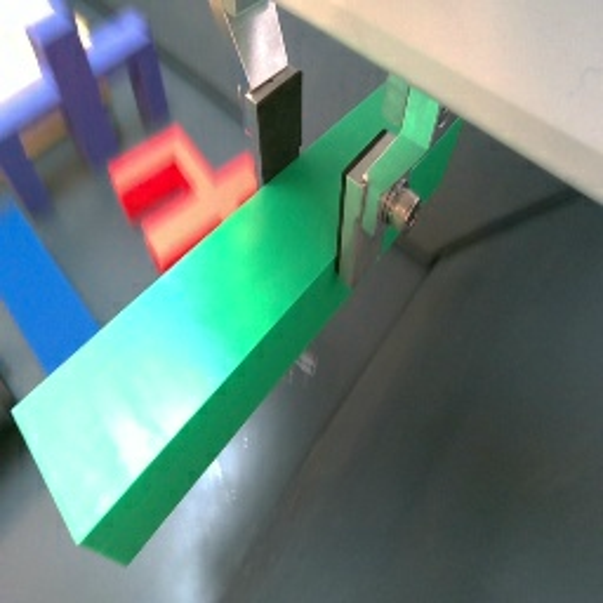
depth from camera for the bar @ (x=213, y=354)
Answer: Roughly 119 millimeters from the viewpoint.
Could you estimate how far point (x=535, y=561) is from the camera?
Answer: That's 132 millimeters.
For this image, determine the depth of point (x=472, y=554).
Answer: Looks like 146 millimeters.
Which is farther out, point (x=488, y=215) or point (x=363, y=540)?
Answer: My answer is point (x=488, y=215).
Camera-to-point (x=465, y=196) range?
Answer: Somewhere near 293 millimeters.
